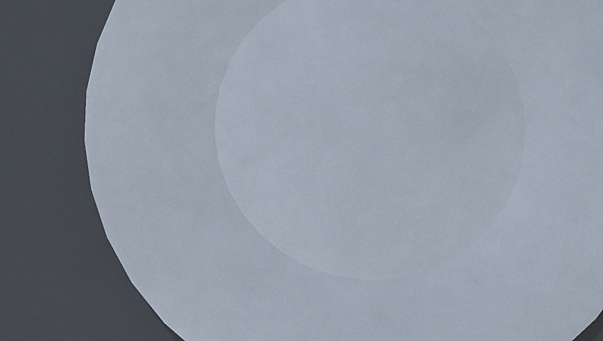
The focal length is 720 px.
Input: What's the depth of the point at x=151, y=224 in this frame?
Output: 248mm
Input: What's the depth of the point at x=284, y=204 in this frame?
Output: 261mm
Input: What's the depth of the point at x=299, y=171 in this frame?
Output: 263mm
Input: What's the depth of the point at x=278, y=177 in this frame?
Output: 263mm
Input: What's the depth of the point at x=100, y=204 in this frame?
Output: 245mm
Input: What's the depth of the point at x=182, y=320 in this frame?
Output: 238mm
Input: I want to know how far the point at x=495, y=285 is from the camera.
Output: 249mm
